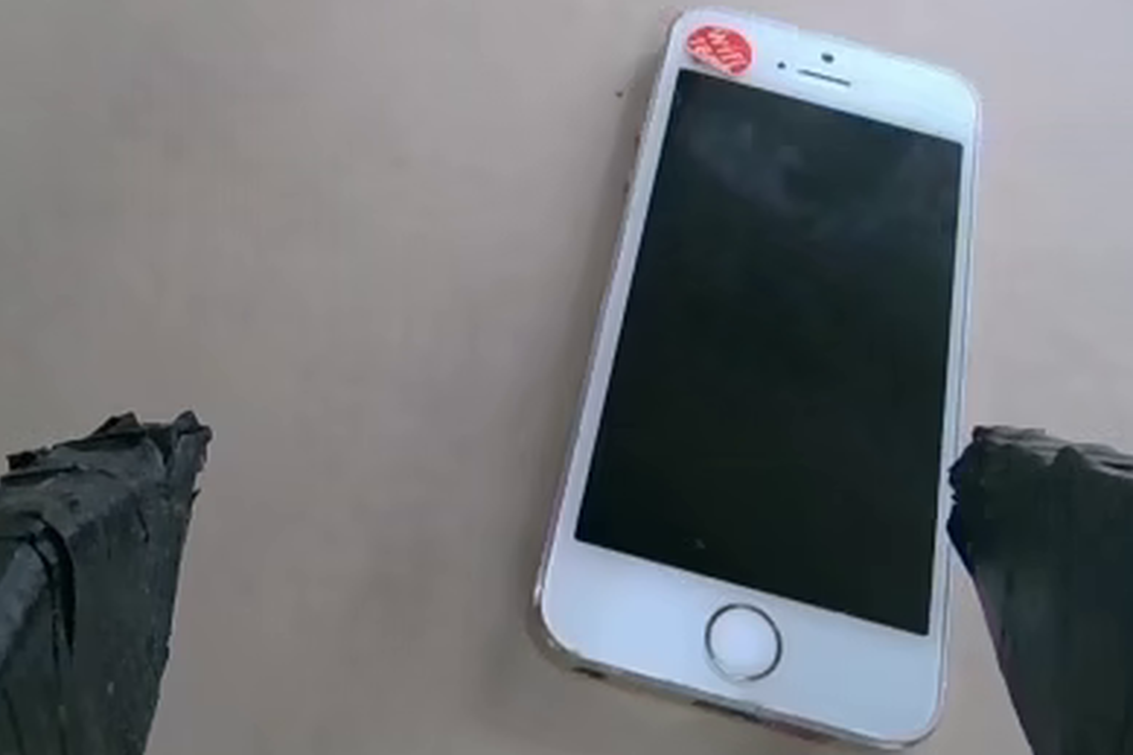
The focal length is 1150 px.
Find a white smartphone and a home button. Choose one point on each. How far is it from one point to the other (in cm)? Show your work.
White smartphone: pixel (747, 561), depth ≈ 15.7 cm
Home button: pixel (741, 639), depth ≈ 15.2 cm
Offset in the image plane ≈ 1.0 cm
Depth offset = 15.7 − 15.2 = 0.5 cm
Straight-line distance = √(offset in the image plane² + depth offset²) = √(1.0² + 0.5²) = 1.1 cm
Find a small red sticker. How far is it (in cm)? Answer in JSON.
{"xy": [715, 45], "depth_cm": 19.8}
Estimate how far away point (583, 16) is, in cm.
19.8
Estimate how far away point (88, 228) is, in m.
0.170
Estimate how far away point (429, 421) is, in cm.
16.4
